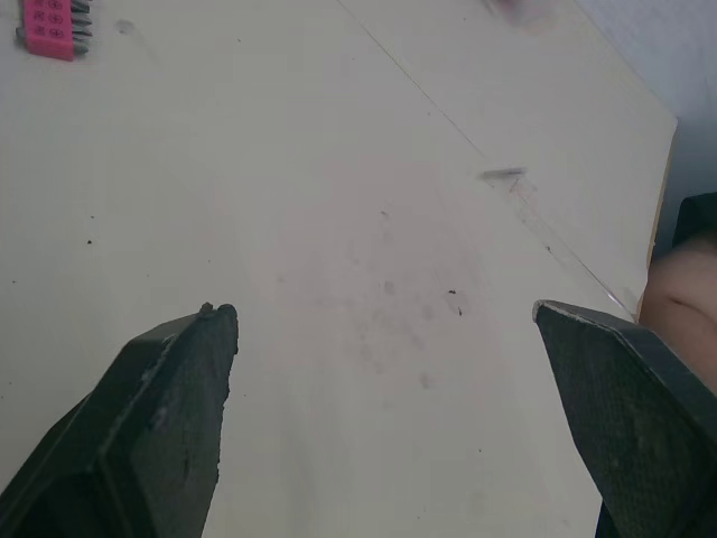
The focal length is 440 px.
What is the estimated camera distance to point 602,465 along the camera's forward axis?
76 millimetres

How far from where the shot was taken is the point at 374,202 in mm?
243

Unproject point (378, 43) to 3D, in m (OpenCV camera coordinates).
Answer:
(0.012, -0.159, 0.305)

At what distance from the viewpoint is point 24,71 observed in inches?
6.78

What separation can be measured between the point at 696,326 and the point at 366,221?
0.285 metres

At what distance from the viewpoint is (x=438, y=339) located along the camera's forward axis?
22.7 centimetres

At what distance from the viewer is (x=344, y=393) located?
189mm

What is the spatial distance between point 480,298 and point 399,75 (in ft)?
0.538

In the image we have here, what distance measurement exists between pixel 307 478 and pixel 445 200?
0.179m

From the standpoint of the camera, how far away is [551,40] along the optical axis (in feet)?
1.527

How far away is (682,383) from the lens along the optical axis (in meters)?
0.061

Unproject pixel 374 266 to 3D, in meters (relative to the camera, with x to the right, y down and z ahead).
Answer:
(0.007, -0.002, 0.226)

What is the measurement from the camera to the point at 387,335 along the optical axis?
0.213 meters

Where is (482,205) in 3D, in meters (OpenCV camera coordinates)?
(0.080, -0.043, 0.290)

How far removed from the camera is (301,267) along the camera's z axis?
20.4cm

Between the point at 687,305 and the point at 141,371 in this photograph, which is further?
the point at 687,305

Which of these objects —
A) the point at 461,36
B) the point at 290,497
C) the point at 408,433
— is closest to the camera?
the point at 290,497

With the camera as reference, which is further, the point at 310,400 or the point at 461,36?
the point at 461,36

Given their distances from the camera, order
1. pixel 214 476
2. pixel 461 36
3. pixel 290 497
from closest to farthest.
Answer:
pixel 214 476 < pixel 290 497 < pixel 461 36

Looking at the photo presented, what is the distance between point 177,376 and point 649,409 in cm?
7.0

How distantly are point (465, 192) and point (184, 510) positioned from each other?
256mm

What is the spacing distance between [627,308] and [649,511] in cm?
31.6

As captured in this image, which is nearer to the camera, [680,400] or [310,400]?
[680,400]
